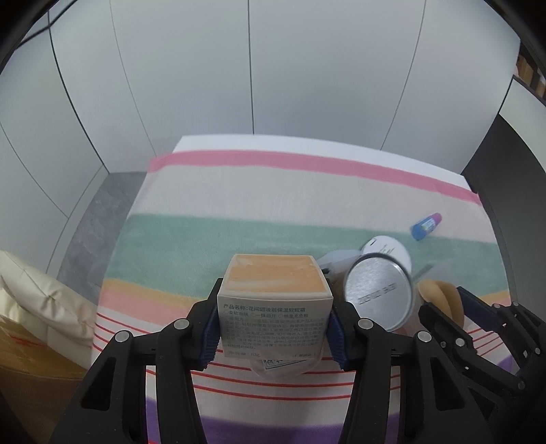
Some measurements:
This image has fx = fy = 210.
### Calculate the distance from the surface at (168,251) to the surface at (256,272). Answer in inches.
~5.0 inches

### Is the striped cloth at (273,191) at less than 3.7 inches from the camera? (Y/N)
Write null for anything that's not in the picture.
N

